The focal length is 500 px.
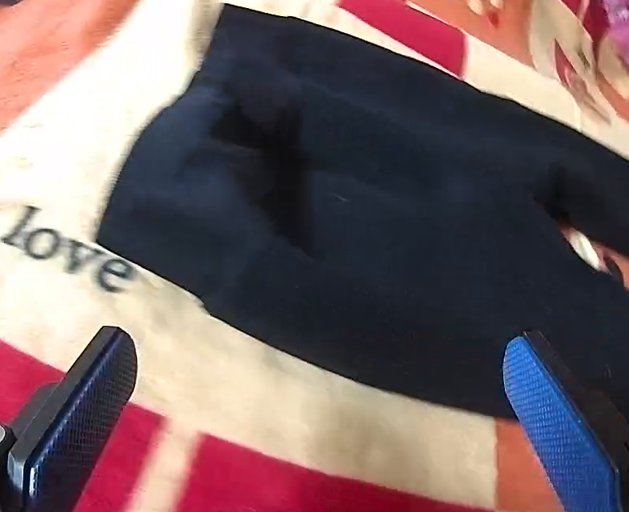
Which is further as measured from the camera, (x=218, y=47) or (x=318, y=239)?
(x=218, y=47)

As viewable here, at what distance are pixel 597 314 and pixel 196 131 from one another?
0.259 metres

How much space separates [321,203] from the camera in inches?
9.92

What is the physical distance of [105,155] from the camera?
0.751 feet

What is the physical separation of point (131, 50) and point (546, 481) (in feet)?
1.129

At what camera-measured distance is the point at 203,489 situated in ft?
0.493

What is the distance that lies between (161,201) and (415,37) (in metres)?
0.298

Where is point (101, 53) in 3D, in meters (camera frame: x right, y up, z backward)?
(-0.136, 0.125, -0.273)

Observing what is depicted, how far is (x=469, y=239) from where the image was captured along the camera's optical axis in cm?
27.1

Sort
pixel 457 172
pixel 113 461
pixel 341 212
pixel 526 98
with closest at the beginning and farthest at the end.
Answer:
pixel 113 461 < pixel 341 212 < pixel 457 172 < pixel 526 98

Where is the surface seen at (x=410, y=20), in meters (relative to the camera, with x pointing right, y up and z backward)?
(0.085, 0.206, -0.397)

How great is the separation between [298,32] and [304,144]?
10.0cm

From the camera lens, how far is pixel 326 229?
242 mm

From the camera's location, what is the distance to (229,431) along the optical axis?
169 mm

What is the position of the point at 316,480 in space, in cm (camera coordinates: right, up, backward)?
(0.1, -8.2, -16.8)

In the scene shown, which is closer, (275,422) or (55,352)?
(55,352)

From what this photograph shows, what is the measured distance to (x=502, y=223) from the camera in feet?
0.929

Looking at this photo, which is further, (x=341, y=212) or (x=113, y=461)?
(x=341, y=212)

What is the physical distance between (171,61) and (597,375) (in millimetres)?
331

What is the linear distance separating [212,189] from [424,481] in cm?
14.8

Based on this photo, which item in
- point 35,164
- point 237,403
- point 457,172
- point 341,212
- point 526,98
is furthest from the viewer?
point 526,98

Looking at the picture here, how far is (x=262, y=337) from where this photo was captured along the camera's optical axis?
0.197 meters

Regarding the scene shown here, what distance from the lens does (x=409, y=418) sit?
0.204m
